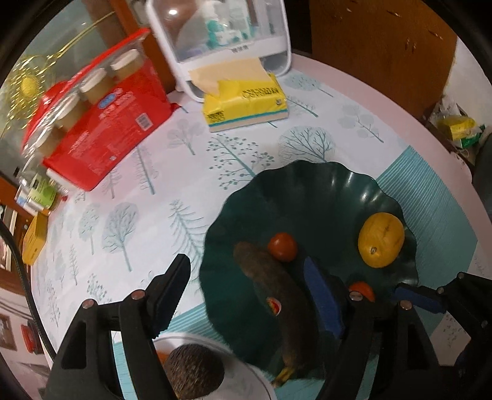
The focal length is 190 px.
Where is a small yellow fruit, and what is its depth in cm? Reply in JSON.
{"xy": [381, 235], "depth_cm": 13.6}
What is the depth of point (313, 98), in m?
0.30
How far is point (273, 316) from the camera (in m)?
0.17
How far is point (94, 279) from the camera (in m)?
0.23
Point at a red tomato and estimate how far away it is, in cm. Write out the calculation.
Pixel: (282, 246)
Edges: (274, 257), (293, 238)
Span in pixels = √((293 − 274)² + (257 − 238)²) = 27 px
Actual span ≈ 2.6 cm
Depth = focal length × actual span ÷ span in pixels = 190 × 2.6 ÷ 27 = 18.3 cm
